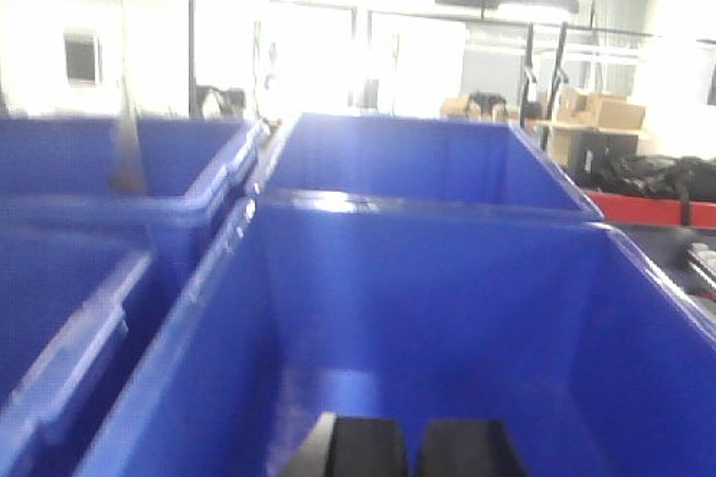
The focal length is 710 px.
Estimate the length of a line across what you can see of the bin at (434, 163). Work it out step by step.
Physical span ~ 34.3 cm
Edges: (265, 151), (564, 173)
Span in pixels = sqrt((564 - 265)**2 + (173 - 151)**2) = 300 px
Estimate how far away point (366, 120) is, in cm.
105.6
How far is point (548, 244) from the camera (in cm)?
65.8
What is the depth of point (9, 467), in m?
0.298
